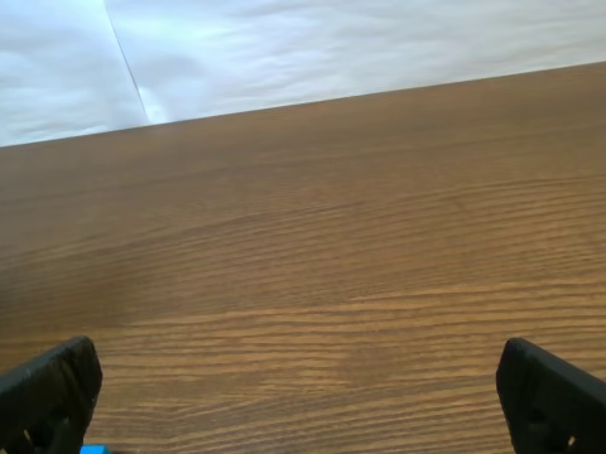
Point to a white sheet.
<274, 51>
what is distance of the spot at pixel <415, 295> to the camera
31.3 cm.
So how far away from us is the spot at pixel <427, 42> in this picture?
57.1 cm.
